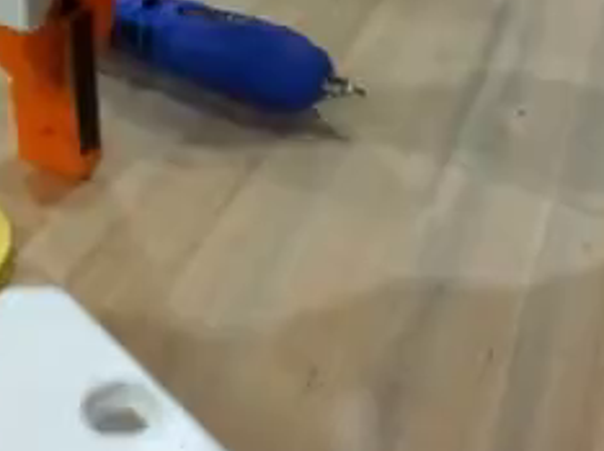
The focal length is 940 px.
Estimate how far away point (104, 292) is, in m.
0.407
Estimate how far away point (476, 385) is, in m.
0.374
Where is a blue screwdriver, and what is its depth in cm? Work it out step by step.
Position in the image: (231, 52)
Opposite edges: (223, 94), (249, 15)
Apparent span = sqrt((249 - 223)^2 + (94 - 15)^2) = 83 px
Physical span: about 4.6 cm
Distance from the camera = focal length * physical span / apparent span = 940 * 4.6 / 83 = 52.1 cm
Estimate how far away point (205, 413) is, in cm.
35.6
